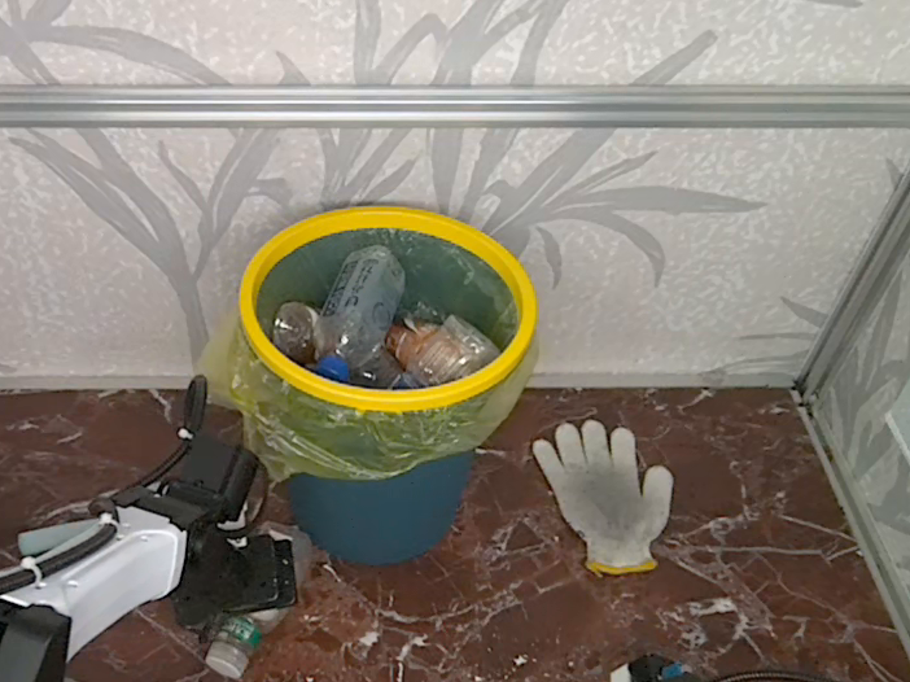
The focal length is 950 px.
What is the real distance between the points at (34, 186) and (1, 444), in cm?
31.8
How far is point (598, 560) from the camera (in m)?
1.059
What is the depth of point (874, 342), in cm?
117.2
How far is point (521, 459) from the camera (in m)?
1.169
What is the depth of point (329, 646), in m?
1.003
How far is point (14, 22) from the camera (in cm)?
92.6
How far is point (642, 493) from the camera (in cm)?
112.6
